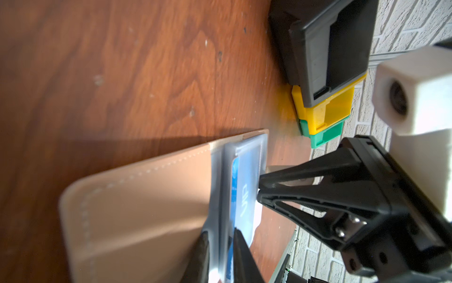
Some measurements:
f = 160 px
With respect to the gripper tips, the lateral displacement of the yellow bin @ (x=322, y=115) is 6.2in right.
The gripper's remaining advance to be level with the yellow bin @ (x=322, y=115) is 7.0in.
